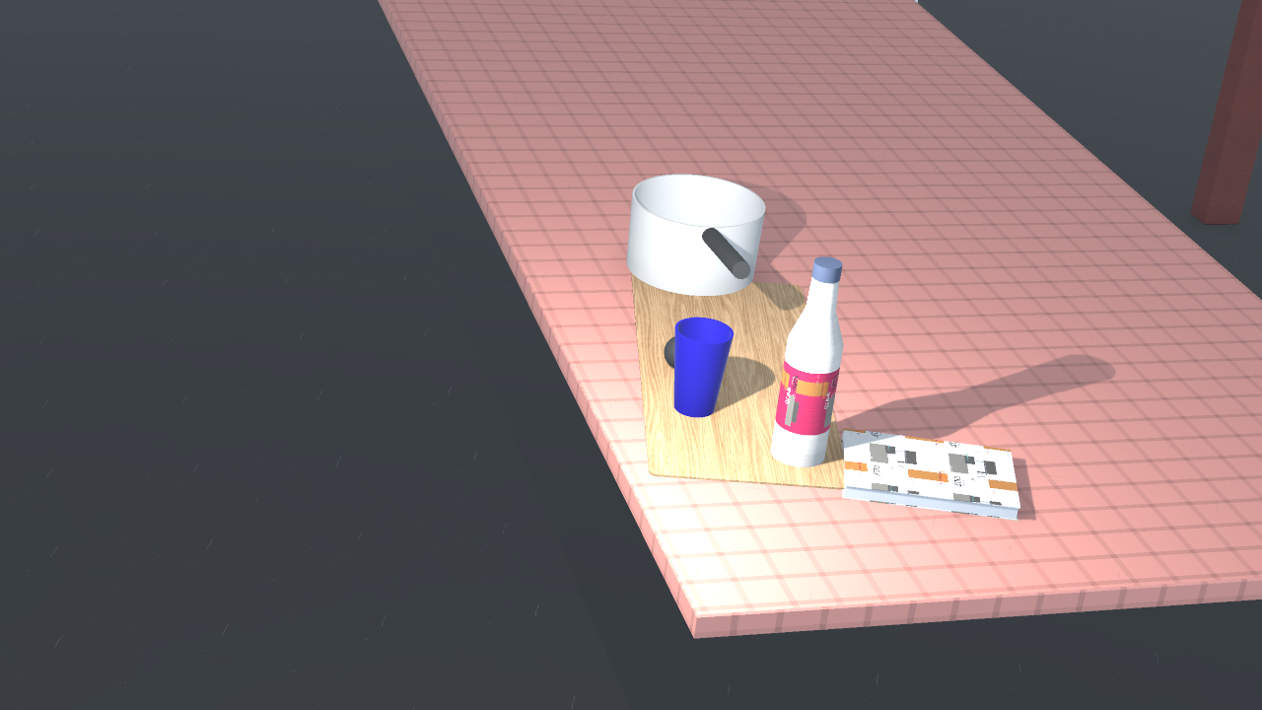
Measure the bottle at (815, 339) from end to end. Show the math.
Real size ≈ 23.7 cm
Edge pixels: (795, 465), (829, 257)
Apparent size = √((829 − 795)² + (465 − 257)²) = 211 px
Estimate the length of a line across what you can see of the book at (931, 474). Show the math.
Real size ≈ 18.7 cm
Edge pixels: (844, 463), (1016, 485)
Apparent size = √((1016 − 844)² + (485 − 463)²) = 173 px
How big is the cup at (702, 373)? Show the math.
Real size ≈ 11.1 cm
Edge pixels: (702, 416), (704, 318)
Apparent size = √((704 − 702)² + (416 − 318)²) = 98 px
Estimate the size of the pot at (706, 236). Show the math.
Real size ≈ 16.2 cm
Edge pixels: (630, 225), (758, 244)
Apparent size = √((758 − 630)² + (244 − 225)²) = 129 px
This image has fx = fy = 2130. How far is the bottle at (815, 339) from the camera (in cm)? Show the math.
Depth = focal length × real size ÷ apparent size = 2130 × 23.7 ÷ 211 = 239.2 cm
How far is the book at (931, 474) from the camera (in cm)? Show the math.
Depth = focal length × real size ÷ apparent size = 2130 × 18.7 ÷ 173 = 230.2 cm
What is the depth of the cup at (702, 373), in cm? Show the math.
Depth = focal length × real size ÷ apparent size = 2130 × 11.1 ÷ 98 = 241.3 cm
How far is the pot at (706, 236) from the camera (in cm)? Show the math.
Depth = focal length × real size ÷ apparent size = 2130 × 16.2 ÷ 129 = 267.5 cm
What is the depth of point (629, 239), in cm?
271.4
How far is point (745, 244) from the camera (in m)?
2.667
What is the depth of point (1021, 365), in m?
2.599
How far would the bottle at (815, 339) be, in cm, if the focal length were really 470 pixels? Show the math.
Depth = focal length × real size ÷ apparent size = 470 × 23.7 ÷ 211 = 52.8 cm
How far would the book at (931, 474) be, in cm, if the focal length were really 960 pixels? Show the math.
Depth = focal length × real size ÷ apparent size = 960 × 18.7 ÷ 173 = 103.8 cm
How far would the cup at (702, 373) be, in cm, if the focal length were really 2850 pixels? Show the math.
Depth = focal length × real size ÷ apparent size = 2850 × 11.1 ÷ 98 = 322.8 cm
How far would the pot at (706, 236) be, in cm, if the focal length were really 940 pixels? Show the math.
Depth = focal length × real size ÷ apparent size = 940 × 16.2 ÷ 129 = 118.0 cm
